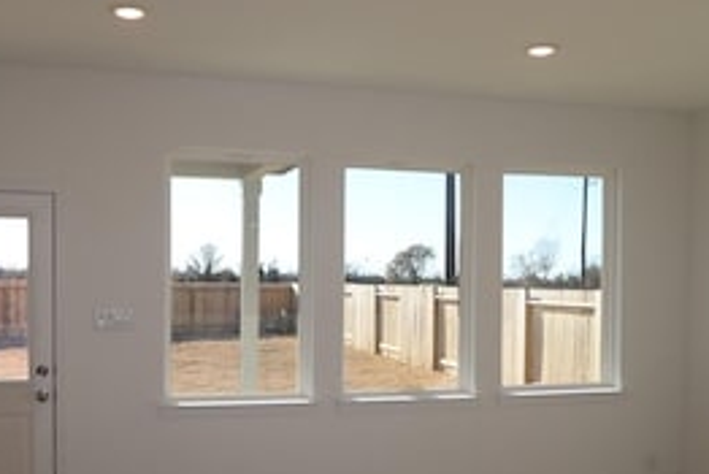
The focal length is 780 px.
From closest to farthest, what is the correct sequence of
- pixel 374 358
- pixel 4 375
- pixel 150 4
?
1. pixel 150 4
2. pixel 4 375
3. pixel 374 358

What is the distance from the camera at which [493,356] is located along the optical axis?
5130 millimetres

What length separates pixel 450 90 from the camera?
16.4 ft

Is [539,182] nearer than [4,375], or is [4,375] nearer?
[4,375]

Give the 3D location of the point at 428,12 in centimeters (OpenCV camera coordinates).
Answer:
(31, -97, 352)

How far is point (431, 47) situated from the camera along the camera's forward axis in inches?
160

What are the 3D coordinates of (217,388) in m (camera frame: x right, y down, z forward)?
(-0.84, 0.94, 4.69)

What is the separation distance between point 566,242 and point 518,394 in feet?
3.70

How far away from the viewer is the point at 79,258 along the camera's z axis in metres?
4.34

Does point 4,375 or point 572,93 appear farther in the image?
point 572,93

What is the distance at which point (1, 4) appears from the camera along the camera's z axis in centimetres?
334

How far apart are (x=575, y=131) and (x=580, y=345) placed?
146cm

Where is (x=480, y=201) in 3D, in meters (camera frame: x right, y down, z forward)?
(0.80, -0.21, 5.17)

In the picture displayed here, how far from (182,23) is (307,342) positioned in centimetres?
210

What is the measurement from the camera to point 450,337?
5.21 metres

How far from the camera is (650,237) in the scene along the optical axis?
5533 mm

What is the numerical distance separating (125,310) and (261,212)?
1023mm

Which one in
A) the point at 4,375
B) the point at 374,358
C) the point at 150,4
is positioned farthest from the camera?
the point at 374,358

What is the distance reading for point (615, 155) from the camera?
5.48m

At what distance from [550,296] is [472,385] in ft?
2.88

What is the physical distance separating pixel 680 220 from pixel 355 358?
2.51m

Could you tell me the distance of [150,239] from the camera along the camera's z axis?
446 centimetres

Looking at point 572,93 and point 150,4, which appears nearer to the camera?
point 150,4
